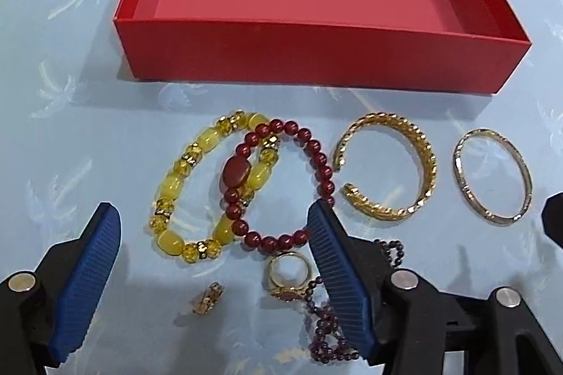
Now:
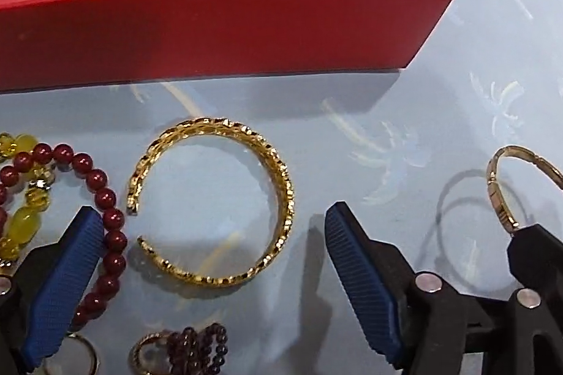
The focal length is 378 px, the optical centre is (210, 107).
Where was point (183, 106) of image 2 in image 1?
[362, 104]
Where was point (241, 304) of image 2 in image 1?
[406, 230]
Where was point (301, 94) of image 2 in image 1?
[433, 104]
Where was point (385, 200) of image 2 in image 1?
[484, 176]
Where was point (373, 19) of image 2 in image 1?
[482, 58]
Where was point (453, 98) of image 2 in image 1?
[525, 117]
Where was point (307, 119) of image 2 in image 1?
[438, 121]
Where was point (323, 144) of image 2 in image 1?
[448, 137]
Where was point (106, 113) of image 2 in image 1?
[312, 104]
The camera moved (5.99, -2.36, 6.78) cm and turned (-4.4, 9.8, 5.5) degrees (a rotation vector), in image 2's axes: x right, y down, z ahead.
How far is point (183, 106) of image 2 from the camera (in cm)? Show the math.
Match in image 1: (362, 104)
Lens distortion: too large to triangulate
Depth by eye ≈ 14.4 cm
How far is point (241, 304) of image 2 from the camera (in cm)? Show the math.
Match in image 1: (406, 230)
Lens distortion: too large to triangulate
Depth by eye ≈ 11.0 cm
